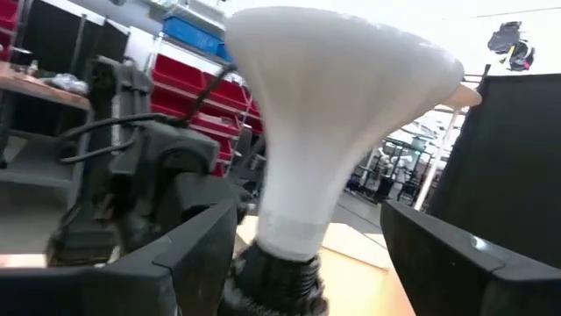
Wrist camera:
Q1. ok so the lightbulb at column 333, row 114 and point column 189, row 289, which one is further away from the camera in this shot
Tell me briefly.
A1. The lightbulb at column 333, row 114 is farther.

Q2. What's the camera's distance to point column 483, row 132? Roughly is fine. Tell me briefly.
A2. I'd say 1157 millimeters.

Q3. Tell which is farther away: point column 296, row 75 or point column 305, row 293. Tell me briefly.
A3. It would be point column 305, row 293.

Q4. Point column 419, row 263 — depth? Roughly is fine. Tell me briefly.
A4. I'd say 80 millimeters.

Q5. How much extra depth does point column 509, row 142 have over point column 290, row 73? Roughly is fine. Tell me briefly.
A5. Roughly 980 millimeters.

